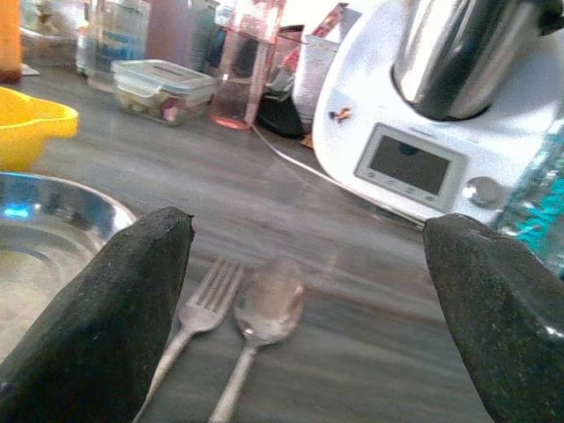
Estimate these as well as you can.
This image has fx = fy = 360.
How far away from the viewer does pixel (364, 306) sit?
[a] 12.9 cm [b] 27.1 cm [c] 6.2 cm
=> [b] 27.1 cm
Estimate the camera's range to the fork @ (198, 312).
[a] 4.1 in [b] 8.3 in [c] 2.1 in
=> [b] 8.3 in
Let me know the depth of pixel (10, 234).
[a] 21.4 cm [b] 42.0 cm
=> [a] 21.4 cm
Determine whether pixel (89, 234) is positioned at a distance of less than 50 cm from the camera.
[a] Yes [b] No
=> [a] Yes
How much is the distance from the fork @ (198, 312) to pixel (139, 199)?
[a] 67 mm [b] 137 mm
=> [b] 137 mm
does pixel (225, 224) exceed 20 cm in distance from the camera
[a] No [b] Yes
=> [b] Yes
